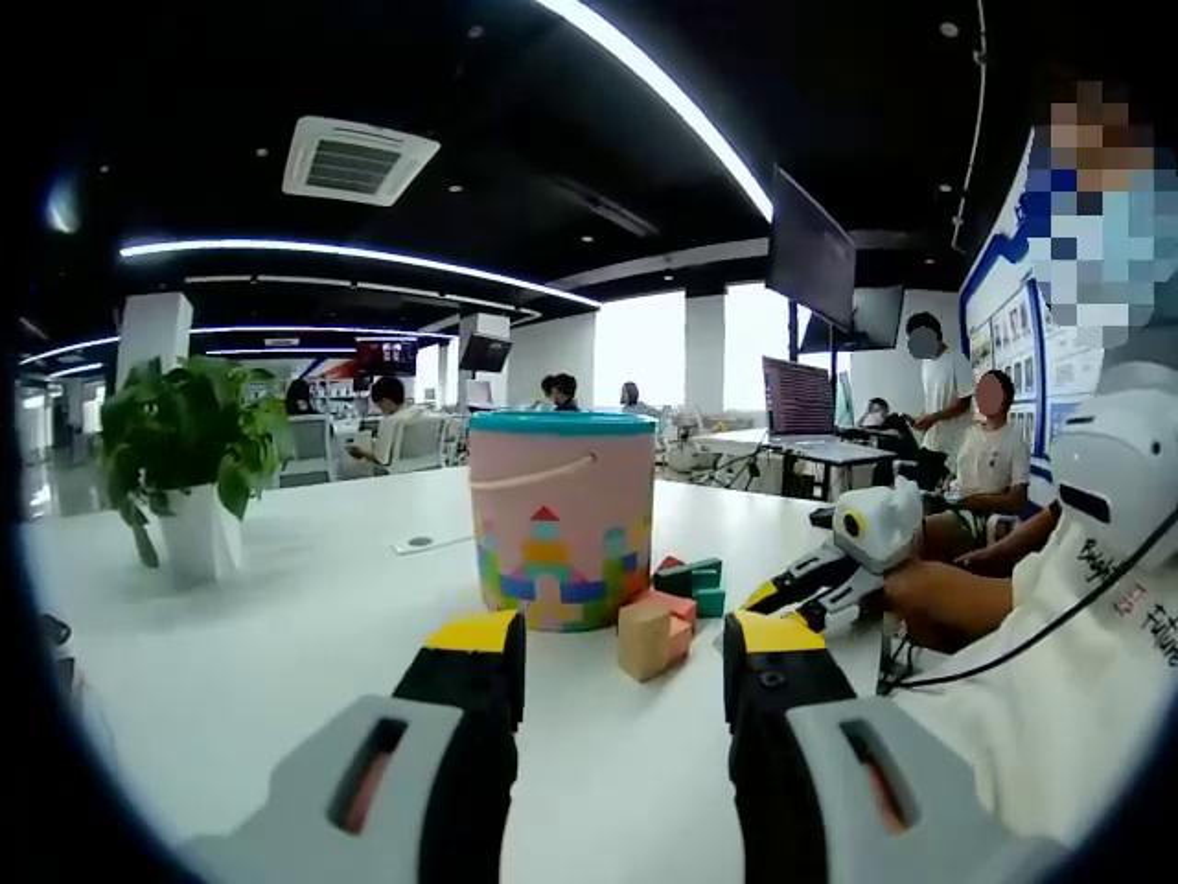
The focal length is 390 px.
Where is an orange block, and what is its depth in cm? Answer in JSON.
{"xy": [681, 608], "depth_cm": 33.7}
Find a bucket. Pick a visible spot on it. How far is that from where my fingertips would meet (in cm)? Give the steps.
Where the fingertips would meet: at (607, 597), depth: about 12.4 cm
Bucket: at (562, 479), depth: about 32.1 cm
Forward = object depth - fingertip depth = 32.1 - 12.4 = 19.7 cm
Right of the fingertips: about -4.1 cm
Down from the fingertips: about -2.4 cm
Total distance = sqrt(forward^2 + right^2 + down^2) = sqrt(19.7^2 + (-4.1)^2 + (-2.4)^2) = 20.3 cm
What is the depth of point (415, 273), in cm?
449.1
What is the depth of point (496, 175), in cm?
257.1
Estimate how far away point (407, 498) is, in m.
0.775
